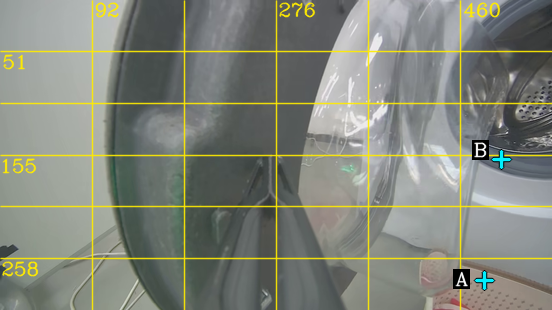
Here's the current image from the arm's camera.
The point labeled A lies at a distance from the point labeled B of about 250 millimetres.
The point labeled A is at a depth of 405 millimetres.
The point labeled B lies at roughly 404 millimetres from the camera.
